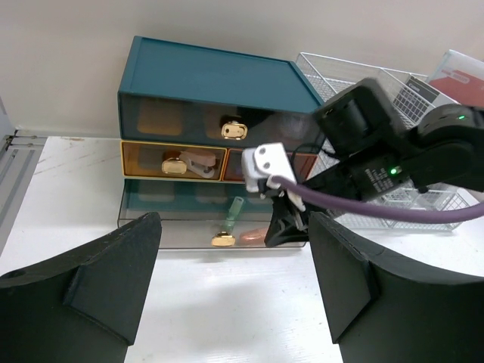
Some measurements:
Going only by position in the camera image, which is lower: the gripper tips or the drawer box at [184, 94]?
The gripper tips.
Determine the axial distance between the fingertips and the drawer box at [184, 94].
280 mm.
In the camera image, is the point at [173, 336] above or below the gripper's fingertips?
Below.
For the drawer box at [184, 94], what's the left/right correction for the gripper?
Left 78 mm.
